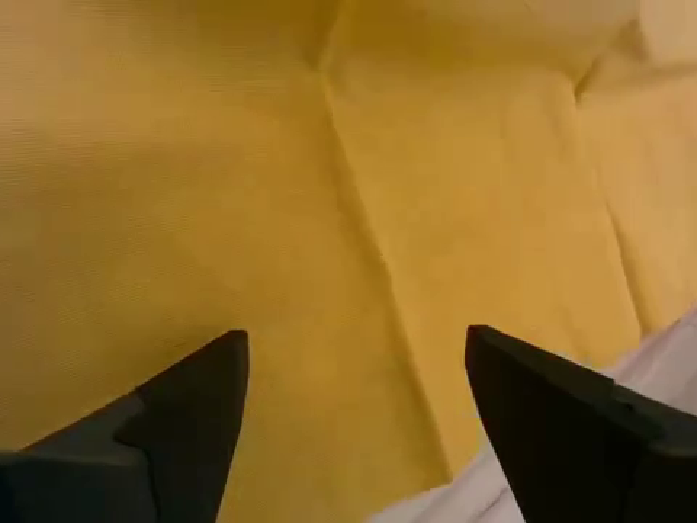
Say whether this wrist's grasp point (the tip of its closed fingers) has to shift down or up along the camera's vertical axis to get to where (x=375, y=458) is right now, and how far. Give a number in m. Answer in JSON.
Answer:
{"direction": "down", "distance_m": 0.034}

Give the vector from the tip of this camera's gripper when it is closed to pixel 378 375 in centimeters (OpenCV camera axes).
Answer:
(0.5, 1.2, 2.4)

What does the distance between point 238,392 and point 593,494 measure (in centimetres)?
6.2

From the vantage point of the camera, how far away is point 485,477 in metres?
0.150

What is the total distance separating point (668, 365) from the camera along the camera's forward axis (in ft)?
0.693

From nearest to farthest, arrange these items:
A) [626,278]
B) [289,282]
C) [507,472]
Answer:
[507,472], [289,282], [626,278]

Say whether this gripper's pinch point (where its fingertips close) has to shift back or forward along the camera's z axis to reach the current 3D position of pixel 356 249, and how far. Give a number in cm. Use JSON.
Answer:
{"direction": "forward", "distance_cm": 2.4}

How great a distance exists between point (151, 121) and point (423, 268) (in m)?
0.087

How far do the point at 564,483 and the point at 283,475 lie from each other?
2.66 inches

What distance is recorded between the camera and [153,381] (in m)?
0.073

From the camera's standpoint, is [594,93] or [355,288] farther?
[594,93]

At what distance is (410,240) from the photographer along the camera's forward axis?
0.477 ft

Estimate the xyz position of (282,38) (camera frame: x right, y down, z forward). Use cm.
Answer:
(-1.8, -5.9, 12.4)

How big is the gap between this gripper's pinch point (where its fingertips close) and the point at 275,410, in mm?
28

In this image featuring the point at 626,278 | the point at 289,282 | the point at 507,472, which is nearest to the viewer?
the point at 507,472

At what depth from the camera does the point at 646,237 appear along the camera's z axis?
0.216m

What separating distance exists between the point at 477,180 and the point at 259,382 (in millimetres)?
101

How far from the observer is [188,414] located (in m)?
0.067

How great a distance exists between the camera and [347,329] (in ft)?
0.427

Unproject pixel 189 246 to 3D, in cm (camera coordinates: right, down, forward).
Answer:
(-3.8, -0.4, 11.0)

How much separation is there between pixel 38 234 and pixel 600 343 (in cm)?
19.2

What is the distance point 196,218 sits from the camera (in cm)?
11.2

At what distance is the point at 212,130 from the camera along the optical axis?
0.379 ft

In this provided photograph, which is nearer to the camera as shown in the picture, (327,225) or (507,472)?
(507,472)

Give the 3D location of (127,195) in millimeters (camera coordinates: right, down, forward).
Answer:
(-51, -15, 104)

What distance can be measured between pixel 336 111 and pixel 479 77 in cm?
6.5

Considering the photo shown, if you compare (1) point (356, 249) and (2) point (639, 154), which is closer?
(1) point (356, 249)
